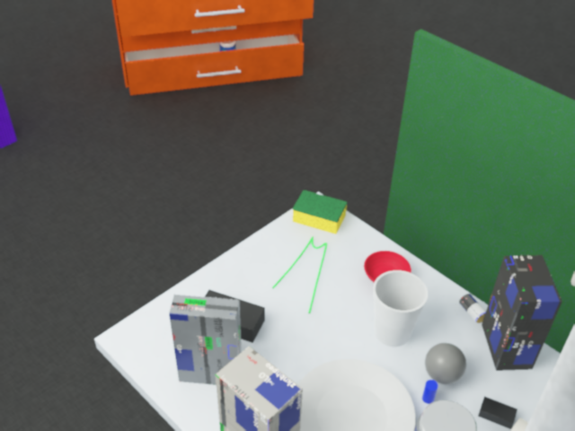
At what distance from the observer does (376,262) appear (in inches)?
53.51

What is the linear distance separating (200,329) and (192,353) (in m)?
0.065

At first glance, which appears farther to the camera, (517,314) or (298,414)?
(517,314)

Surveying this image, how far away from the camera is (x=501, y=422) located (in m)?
1.119

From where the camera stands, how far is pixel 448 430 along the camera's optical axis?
0.946m

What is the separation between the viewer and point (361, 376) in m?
1.174

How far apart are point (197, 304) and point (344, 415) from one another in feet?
0.965

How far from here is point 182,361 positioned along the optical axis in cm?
113.0

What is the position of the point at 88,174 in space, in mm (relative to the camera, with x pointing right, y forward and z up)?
(-682, 2473, 140)

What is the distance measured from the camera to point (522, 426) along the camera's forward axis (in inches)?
35.80

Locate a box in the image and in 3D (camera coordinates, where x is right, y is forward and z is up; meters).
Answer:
(204,336), at (-0.124, 1.080, -0.181)

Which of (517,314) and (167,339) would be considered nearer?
(517,314)

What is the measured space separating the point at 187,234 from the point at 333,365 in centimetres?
117.3

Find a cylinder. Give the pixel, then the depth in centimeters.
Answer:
(429,391), 112.8 centimeters

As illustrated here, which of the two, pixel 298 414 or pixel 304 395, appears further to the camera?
pixel 304 395

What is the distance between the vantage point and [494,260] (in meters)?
1.642

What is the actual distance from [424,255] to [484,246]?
20.3 centimetres

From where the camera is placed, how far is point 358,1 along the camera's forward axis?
11.258 feet

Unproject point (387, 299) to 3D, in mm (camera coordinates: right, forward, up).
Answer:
(172, 1242, -144)
